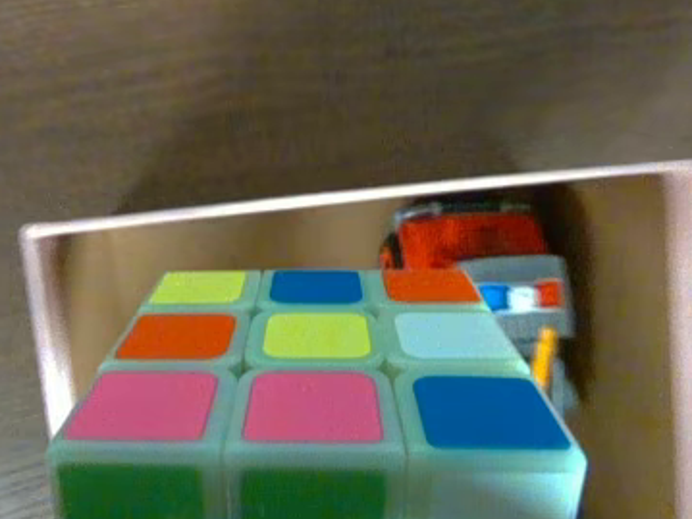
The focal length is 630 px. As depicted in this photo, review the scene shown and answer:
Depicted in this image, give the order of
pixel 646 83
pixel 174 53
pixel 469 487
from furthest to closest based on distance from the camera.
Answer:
pixel 646 83
pixel 174 53
pixel 469 487

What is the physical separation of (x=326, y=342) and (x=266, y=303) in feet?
0.052

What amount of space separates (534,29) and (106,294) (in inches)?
8.46

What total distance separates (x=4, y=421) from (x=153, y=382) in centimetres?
22.2

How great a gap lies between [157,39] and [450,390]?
0.746 ft

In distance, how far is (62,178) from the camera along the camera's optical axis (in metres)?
0.253

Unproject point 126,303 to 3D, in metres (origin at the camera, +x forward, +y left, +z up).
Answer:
(0.256, 0.091, -0.019)

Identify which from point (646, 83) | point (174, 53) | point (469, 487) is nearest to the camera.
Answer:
point (469, 487)

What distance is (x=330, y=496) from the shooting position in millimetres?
66

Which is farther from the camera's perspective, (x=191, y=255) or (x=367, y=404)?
(x=191, y=255)

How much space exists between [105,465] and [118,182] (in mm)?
212

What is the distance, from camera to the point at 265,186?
0.873 feet

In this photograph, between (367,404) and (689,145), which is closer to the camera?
(367,404)

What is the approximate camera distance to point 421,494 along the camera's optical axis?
6.6cm

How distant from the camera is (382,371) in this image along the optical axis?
82 mm

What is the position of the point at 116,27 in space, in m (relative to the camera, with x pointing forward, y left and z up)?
(0.254, 0.093, 0.093)

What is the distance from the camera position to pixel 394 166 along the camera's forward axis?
27.4cm

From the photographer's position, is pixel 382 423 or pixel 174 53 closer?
pixel 382 423

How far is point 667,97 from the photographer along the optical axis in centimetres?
29.2

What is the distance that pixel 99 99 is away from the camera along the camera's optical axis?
25.4 centimetres

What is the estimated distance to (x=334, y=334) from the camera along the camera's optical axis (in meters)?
0.089

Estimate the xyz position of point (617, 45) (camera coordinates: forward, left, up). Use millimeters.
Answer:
(287, -120, 95)
